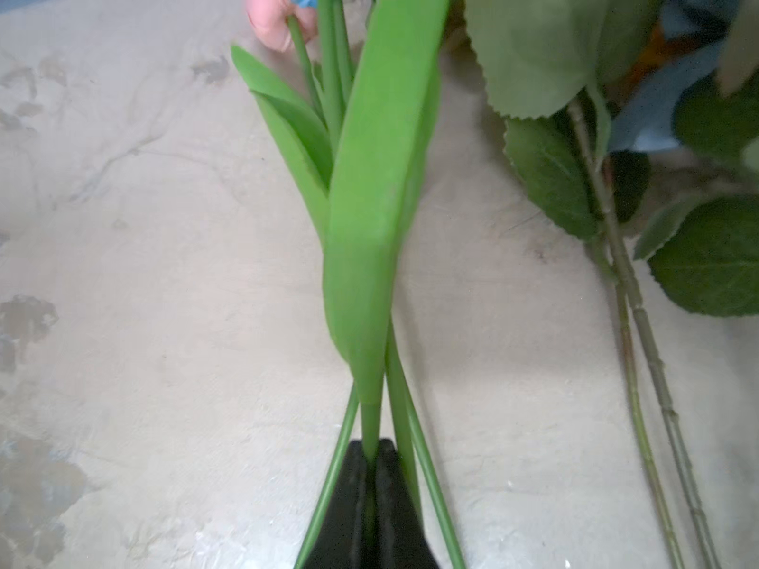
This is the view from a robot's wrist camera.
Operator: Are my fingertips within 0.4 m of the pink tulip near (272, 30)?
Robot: Yes.
